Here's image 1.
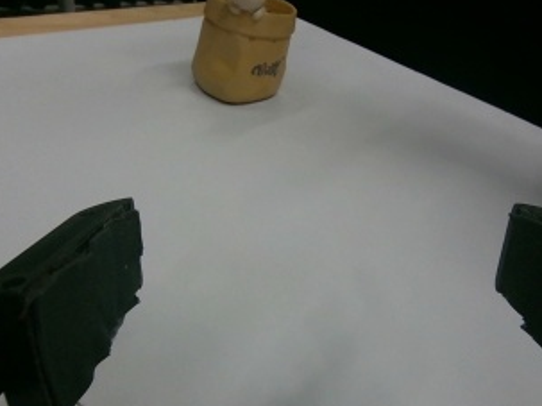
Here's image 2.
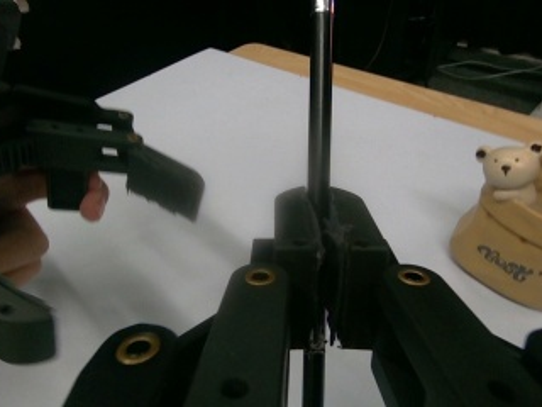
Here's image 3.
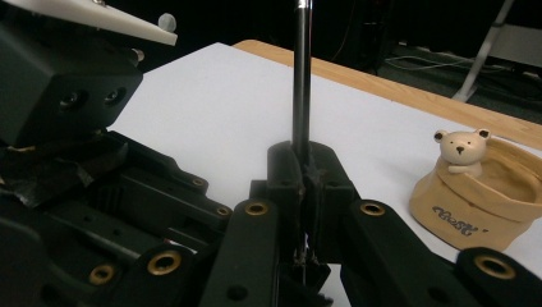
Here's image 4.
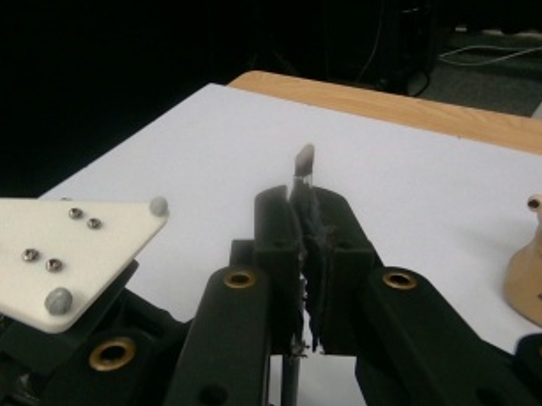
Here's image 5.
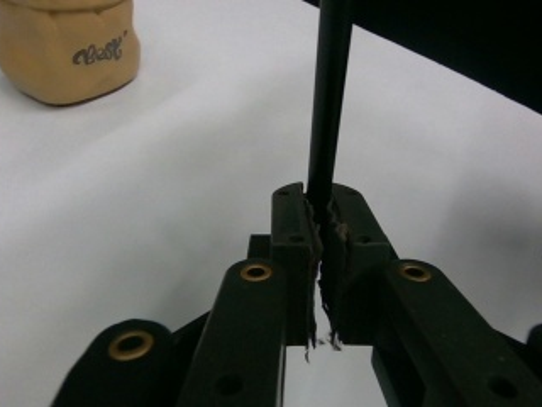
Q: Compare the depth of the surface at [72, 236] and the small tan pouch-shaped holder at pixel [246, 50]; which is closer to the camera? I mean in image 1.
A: the surface at [72, 236]
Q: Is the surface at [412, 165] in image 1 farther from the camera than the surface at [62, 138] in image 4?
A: no
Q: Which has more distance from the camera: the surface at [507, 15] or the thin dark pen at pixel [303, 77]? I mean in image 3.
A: the surface at [507, 15]
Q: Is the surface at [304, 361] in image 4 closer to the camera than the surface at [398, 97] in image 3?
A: yes
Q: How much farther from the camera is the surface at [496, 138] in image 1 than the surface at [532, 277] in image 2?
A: 18.8 centimeters
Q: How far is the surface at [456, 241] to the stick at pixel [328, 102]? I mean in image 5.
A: around 18.4 centimeters
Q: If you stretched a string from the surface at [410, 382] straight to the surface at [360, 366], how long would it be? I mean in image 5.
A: around 11.3 centimeters
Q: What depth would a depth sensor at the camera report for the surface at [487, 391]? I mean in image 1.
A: around 18.1 centimeters
